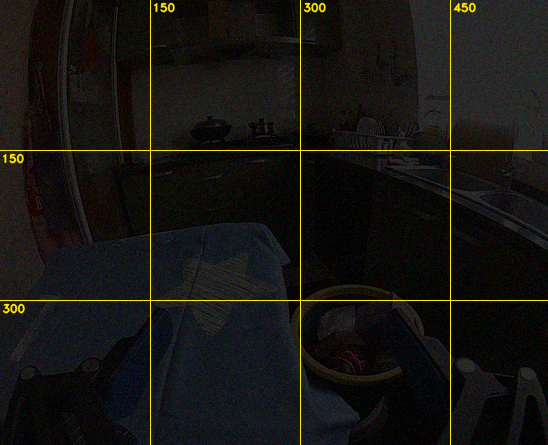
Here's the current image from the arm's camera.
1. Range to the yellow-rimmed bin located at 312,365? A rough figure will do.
The estimated depth of the yellow-rimmed bin located at 312,365 from the camera is 0.3 m.
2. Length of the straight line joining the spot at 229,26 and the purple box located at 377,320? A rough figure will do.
Taking depth into account, the spot at 229,26 and the purple box located at 377,320 are 2.1 m apart.
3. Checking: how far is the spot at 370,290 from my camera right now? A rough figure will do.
The picture puts the spot at 370,290 at a depth of 0.5 m.
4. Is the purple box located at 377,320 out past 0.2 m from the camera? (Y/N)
Y
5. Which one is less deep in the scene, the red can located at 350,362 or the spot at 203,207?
Of the red can located at 350,362 and the spot at 203,207, the camera is closer to the red can located at 350,362.
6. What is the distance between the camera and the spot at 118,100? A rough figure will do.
The distance from the camera to the spot at 118,100 is 1.5 m.
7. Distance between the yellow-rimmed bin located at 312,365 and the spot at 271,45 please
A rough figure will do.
Between the yellow-rimmed bin located at 312,365 and the spot at 271,45, the distance is 2.0 m.
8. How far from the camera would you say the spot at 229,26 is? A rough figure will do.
The camera is separated from the spot at 229,26 by 1.5 m.
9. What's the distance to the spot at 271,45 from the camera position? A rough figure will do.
Seen from the camera, the spot at 271,45 lies at a depth of 1.6 m.
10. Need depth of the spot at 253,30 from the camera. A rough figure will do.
The distance from the camera to the spot at 253,30 is 1.6 m.
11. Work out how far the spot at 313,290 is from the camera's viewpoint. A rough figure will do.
The distance from the camera to the spot at 313,290 is 1.5 m.
